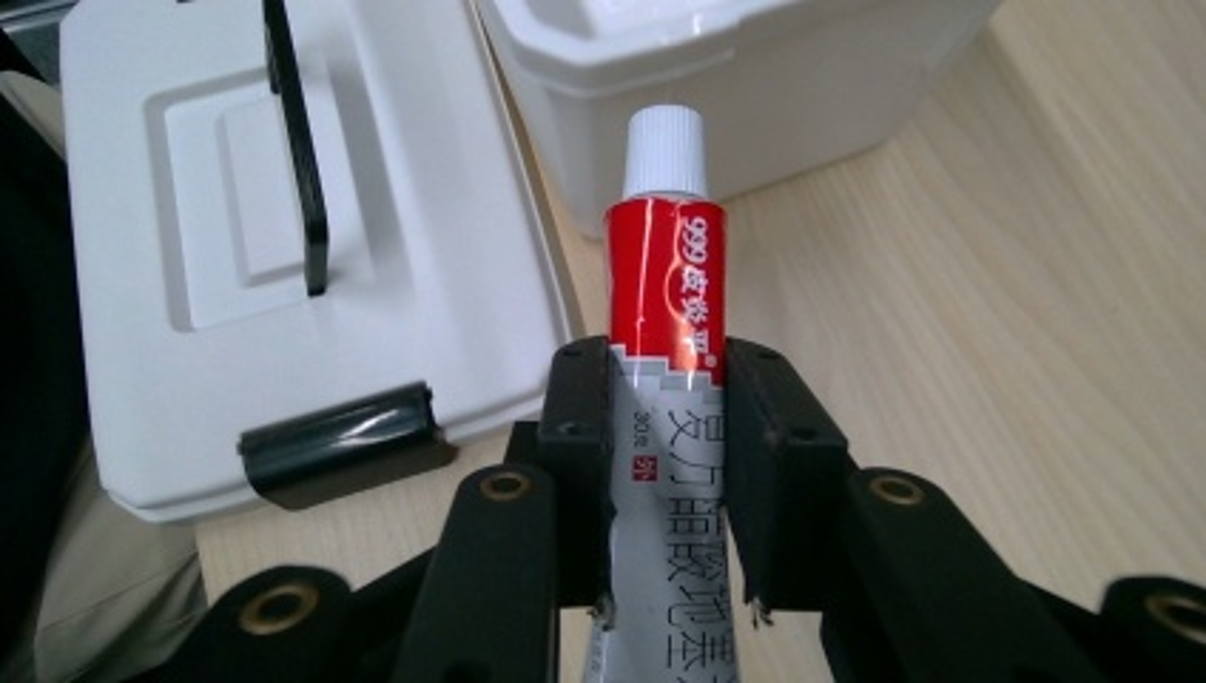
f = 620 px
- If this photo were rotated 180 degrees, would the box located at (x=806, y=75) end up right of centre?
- no
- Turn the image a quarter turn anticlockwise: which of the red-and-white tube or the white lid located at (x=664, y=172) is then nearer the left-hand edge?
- the white lid
